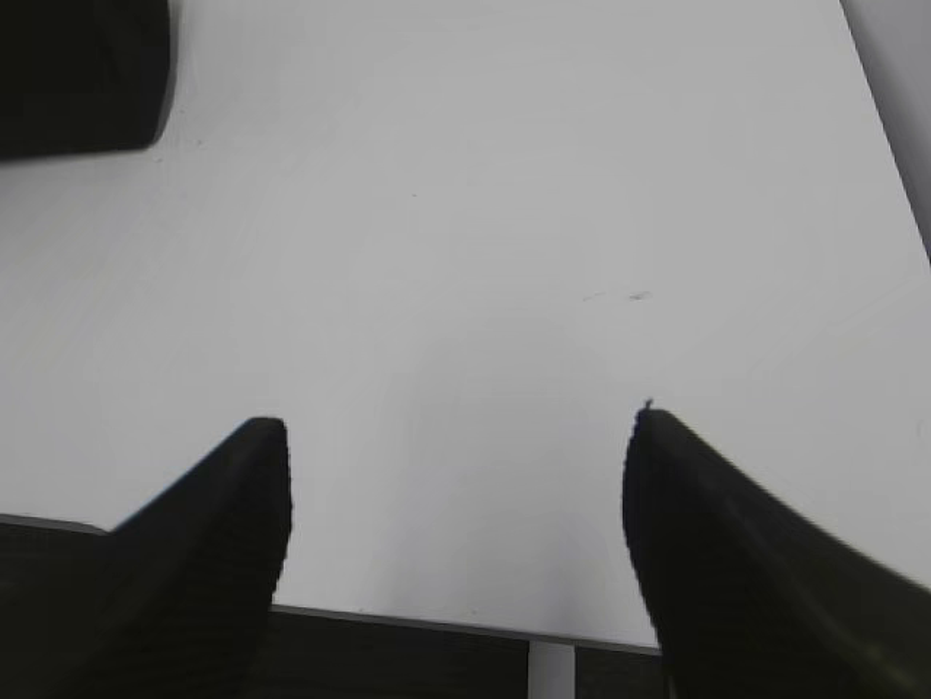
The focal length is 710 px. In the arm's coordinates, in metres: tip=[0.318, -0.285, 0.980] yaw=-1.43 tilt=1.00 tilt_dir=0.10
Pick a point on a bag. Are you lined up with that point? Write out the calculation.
Bag: at (73, 73)
Spot straight below the gripper: (430, 653)
Offset right in the image ≈ -0.188 m
Offset up in the image ≈ 0.274 m
Image right, in the arm's axes = (cos(yaw), sin(yaw)) = (cos(-1.43), sin(-1.43)) = (0.140, -0.990)
Image up, in the arm's axes = (-sin(yaw), cos(yaw)) = (0.990, 0.140)
Move = offset right * image right + offset up * image up = -0.188 * (0.140, -0.990) + 0.274 * (0.990, 0.140) = (0.245, 0.224) m
New position = tip + move = (0.318, -0.285) + (0.245, 0.224) = (0.563, -0.061) m
Distance to move = sqrt(0.245^2 + 0.224^2) = 0.332 m
Lined up (within 0.02 m)? 0.332 >= 0.02, so no
